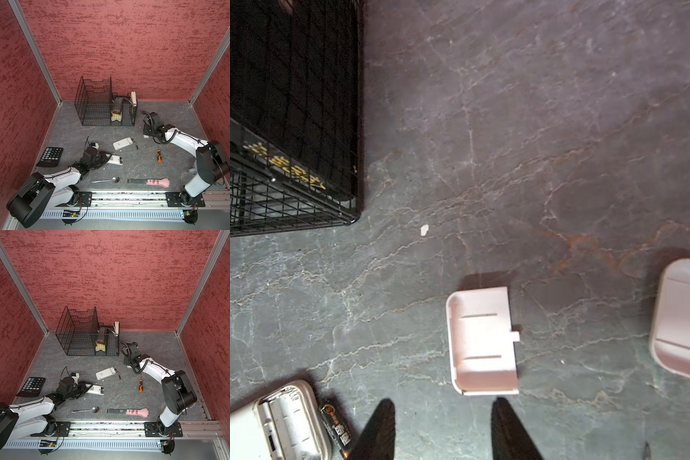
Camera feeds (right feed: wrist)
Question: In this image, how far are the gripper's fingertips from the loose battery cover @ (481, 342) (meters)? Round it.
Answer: 0.08 meters

